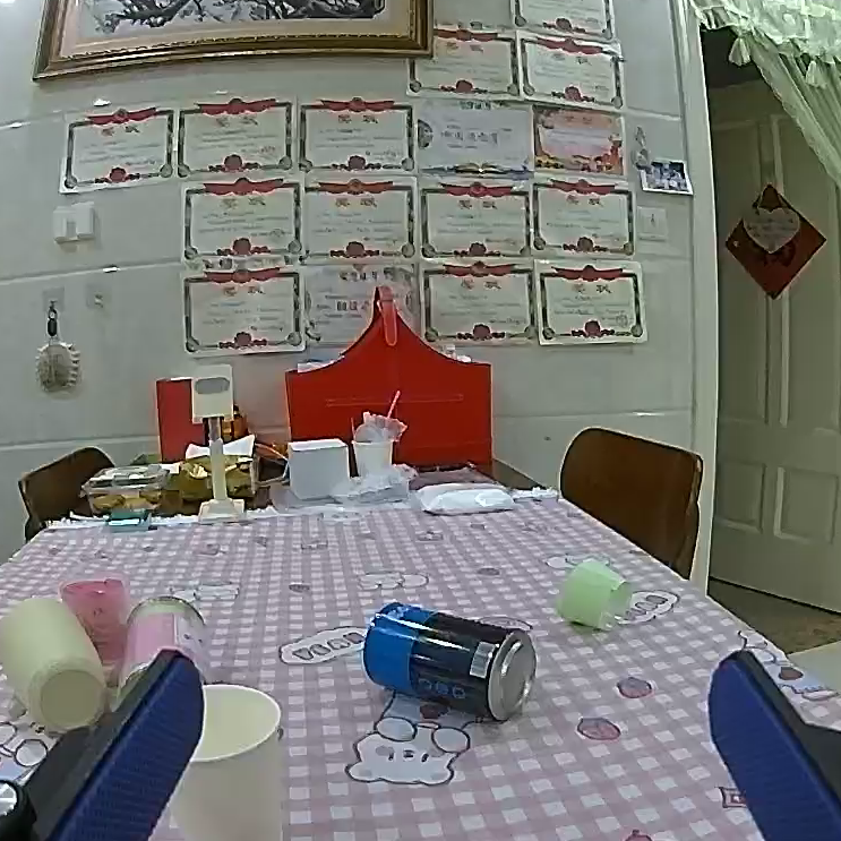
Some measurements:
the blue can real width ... 6 cm
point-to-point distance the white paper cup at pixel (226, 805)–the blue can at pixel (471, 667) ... 20 cm
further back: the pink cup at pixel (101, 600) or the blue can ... the pink cup
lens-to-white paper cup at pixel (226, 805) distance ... 29 cm
